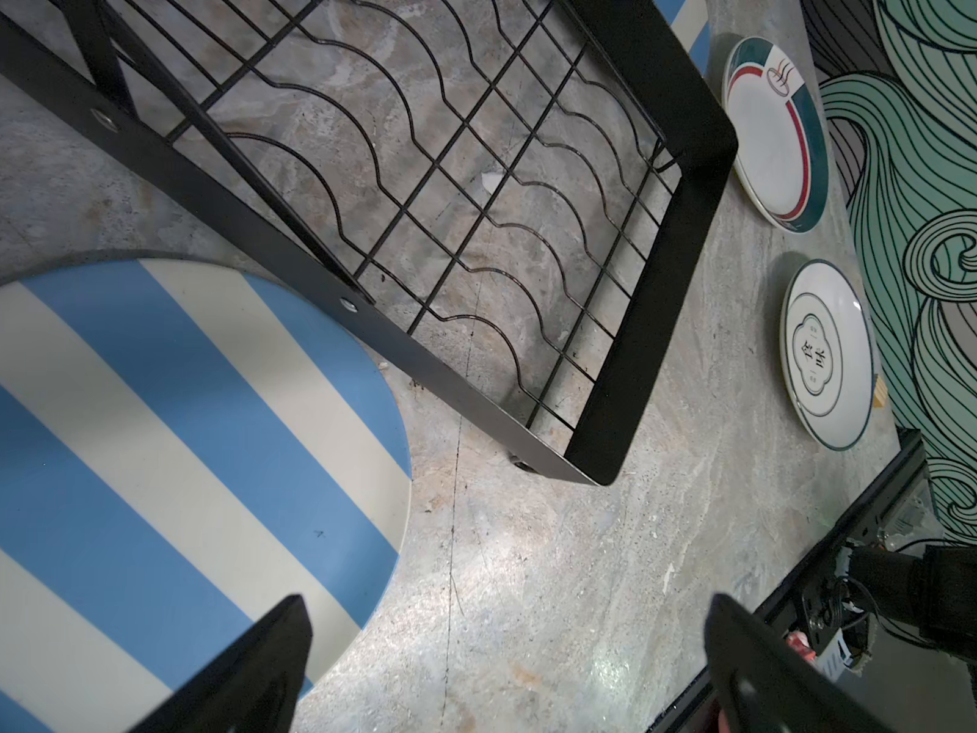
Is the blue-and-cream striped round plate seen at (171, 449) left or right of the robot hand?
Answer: Looks like left.
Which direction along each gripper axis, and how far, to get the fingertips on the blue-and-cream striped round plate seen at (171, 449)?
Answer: You'd move 14.8 centimetres to the left, 2.1 centimetres down and 9.0 centimetres forward.
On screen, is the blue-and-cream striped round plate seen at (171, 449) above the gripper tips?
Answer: Yes.
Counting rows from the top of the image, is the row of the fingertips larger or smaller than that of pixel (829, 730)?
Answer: The row number is smaller for the fingertips.
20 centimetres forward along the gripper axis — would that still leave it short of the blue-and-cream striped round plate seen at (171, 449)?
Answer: no
